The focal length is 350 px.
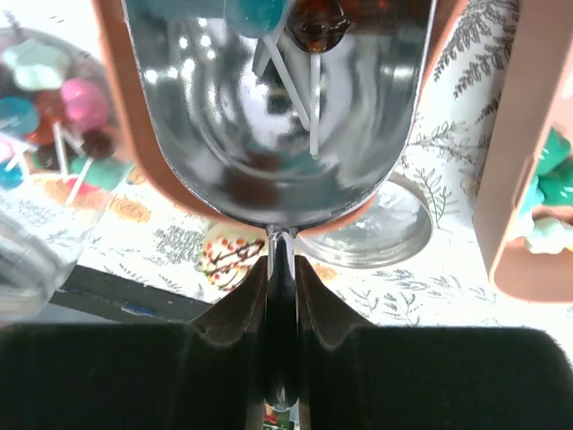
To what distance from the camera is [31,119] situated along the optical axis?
0.492ft

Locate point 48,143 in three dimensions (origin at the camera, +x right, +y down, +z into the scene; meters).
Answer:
(-0.111, -0.035, 0.163)

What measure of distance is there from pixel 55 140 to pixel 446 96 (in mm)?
178

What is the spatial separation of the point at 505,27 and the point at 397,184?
86 millimetres

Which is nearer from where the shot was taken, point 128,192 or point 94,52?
point 94,52

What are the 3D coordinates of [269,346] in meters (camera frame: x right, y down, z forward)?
(-0.005, 0.038, 0.104)

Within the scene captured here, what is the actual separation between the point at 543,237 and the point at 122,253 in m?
0.300

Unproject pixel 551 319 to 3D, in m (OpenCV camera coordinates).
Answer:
(0.217, 0.082, 0.285)

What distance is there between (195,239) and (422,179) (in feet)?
0.543

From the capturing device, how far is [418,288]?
0.902 feet

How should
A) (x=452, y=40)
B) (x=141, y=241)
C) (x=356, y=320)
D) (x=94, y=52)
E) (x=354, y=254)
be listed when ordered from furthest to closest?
(x=141, y=241) → (x=354, y=254) → (x=94, y=52) → (x=452, y=40) → (x=356, y=320)

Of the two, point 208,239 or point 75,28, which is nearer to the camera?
point 75,28

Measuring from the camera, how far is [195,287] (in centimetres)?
32.8

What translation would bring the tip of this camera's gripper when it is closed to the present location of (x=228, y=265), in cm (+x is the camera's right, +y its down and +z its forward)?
(-3.6, 1.1, 7.7)

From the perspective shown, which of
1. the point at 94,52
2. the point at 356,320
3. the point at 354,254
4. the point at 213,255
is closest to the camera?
the point at 356,320

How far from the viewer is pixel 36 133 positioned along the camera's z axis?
158 millimetres

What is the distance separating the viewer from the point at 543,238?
182 mm

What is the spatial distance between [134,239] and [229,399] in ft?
0.814

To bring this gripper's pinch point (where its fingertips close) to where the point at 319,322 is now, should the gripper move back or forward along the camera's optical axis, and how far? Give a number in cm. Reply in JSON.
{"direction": "back", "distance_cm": 6.9}

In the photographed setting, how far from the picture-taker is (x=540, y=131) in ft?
0.351

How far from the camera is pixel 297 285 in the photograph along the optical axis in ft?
0.367

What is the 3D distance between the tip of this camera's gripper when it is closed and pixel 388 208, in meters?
0.090

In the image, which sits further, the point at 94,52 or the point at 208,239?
the point at 208,239

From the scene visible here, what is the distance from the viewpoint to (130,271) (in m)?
0.324

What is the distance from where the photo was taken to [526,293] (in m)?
0.184

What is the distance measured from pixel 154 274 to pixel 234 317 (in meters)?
0.263

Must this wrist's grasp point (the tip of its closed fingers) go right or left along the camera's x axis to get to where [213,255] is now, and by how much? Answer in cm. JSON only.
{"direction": "left", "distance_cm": 4.5}
